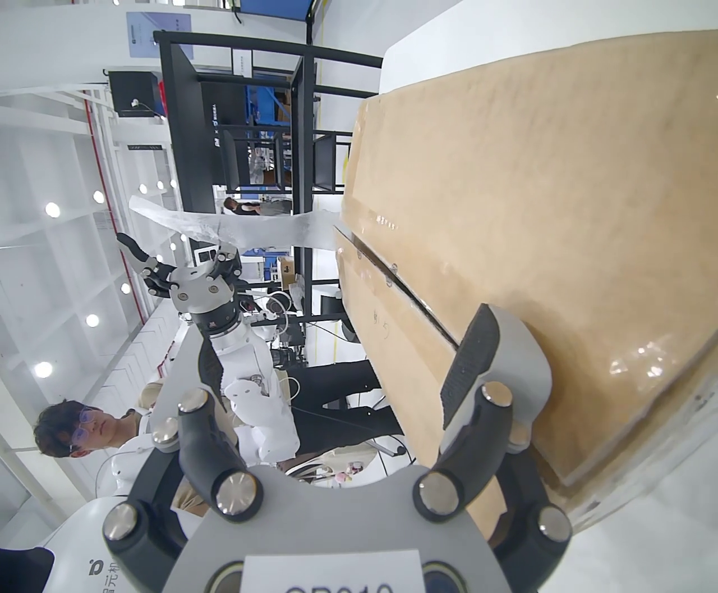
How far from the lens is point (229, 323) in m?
0.37

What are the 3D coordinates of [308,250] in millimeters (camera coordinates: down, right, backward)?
(-140, -135, -848)

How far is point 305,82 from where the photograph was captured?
670 millimetres

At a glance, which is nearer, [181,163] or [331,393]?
[181,163]

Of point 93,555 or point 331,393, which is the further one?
point 331,393

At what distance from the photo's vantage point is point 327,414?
959mm

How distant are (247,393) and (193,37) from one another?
0.78 metres

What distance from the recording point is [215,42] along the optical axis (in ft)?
1.83

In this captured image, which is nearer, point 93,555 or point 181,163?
point 93,555

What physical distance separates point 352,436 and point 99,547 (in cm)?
73.4

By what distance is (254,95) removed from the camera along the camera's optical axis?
126.22 inches

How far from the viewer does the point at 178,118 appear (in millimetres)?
654

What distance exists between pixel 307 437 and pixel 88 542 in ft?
2.03

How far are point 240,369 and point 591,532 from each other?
441 mm

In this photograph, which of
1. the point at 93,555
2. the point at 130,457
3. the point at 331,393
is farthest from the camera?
the point at 331,393

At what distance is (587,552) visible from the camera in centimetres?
22.1

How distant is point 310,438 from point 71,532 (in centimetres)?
63.2

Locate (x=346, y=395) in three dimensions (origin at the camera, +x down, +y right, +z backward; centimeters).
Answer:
(38.1, -1.7, -104.2)

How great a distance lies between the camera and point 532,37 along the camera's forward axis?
0.24 m

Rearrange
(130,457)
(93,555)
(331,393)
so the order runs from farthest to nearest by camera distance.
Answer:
(331,393) → (130,457) → (93,555)

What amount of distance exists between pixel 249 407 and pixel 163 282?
24.1 cm

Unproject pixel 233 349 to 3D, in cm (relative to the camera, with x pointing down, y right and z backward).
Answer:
(7.8, -17.2, -39.5)

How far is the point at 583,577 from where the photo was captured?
22.2 cm
